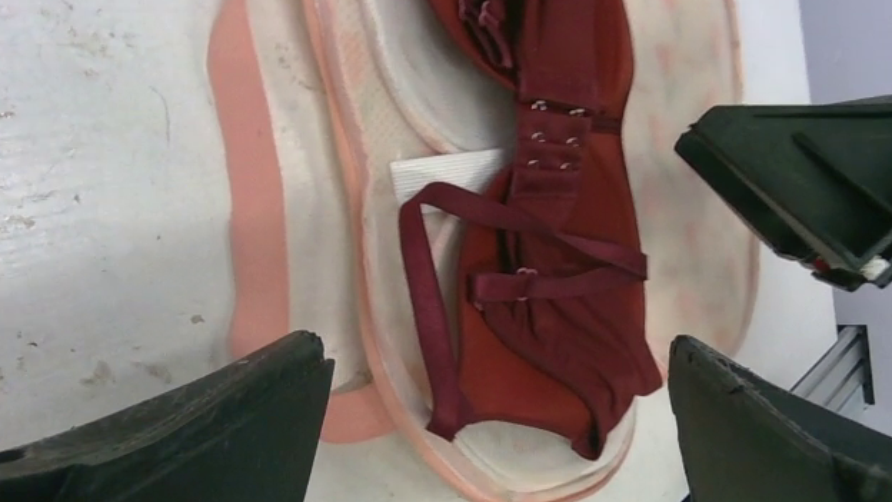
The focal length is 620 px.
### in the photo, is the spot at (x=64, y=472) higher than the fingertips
No

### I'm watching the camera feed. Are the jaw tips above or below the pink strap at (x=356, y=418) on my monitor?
Above

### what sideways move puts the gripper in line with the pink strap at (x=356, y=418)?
Left by 6 centimetres

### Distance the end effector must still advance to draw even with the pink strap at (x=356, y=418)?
About 3 centimetres

